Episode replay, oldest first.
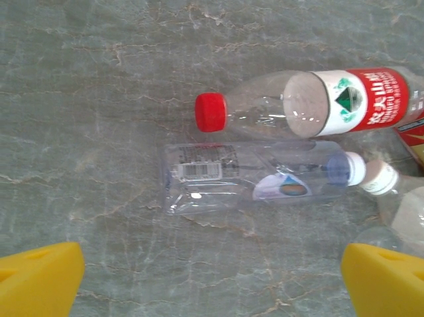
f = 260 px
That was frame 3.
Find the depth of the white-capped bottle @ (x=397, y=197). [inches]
9.4
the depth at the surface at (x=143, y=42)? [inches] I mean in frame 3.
9.7
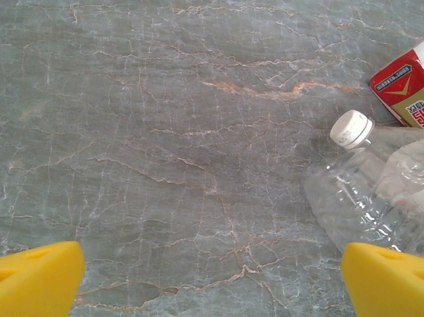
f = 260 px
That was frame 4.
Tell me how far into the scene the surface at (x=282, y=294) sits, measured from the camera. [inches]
8.1
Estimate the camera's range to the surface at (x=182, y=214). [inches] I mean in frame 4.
8.2
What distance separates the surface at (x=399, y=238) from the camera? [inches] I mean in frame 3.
10.0
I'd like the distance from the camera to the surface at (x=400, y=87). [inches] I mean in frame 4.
10.0
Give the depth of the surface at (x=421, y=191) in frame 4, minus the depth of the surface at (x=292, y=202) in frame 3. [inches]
-2.1
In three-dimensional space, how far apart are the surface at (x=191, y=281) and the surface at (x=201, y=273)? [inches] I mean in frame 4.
0.3
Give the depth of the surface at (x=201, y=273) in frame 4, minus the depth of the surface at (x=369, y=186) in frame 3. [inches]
-1.7
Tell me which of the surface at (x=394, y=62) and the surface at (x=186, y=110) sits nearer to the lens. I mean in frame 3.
surface at (x=186, y=110)
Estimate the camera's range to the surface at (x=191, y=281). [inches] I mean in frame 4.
7.7
